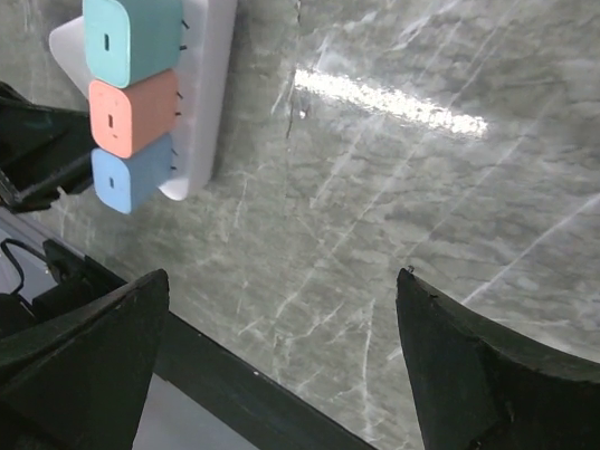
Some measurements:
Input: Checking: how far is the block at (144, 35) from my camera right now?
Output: 20.8 centimeters.
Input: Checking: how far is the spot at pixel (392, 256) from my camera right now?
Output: 26.4 centimeters.
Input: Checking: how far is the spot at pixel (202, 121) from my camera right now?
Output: 27.2 centimeters.
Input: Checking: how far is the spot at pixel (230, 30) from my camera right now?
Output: 25.1 centimeters.
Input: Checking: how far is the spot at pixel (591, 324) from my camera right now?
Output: 21.3 centimeters.
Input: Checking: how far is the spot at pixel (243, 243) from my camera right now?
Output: 34.0 centimeters.
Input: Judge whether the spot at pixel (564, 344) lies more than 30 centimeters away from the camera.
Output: No.
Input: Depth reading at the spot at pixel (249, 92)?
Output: 27.2 centimeters.
